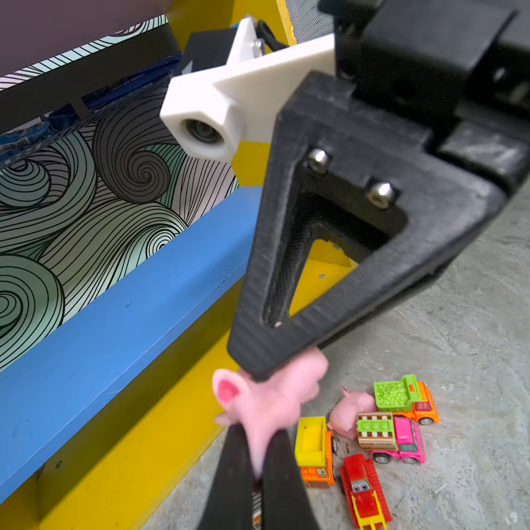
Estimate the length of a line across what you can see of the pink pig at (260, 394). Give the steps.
Physical span ≈ 2.7 cm
Edge pixels: (224, 369), (297, 420)
Span in the image = √((297 − 224)² + (420 − 369)²) = 89 px
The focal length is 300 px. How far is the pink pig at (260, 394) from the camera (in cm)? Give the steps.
Depth = focal length × physical span ÷ span in the image = 300 × 2.7 ÷ 89 = 9.1 cm
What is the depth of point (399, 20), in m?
0.075
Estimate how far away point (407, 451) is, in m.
0.240
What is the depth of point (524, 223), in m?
0.390
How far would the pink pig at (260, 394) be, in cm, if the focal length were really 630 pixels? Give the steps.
Depth = focal length × physical span ÷ span in the image = 630 × 2.7 ÷ 89 = 19.1 cm
